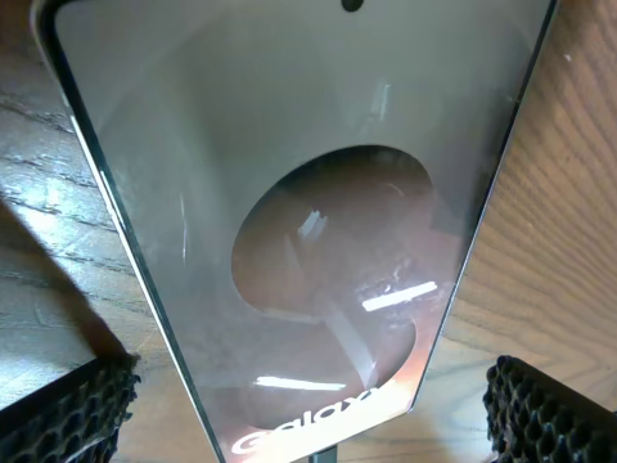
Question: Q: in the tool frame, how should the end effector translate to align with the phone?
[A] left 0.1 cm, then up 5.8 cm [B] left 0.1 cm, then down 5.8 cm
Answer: A

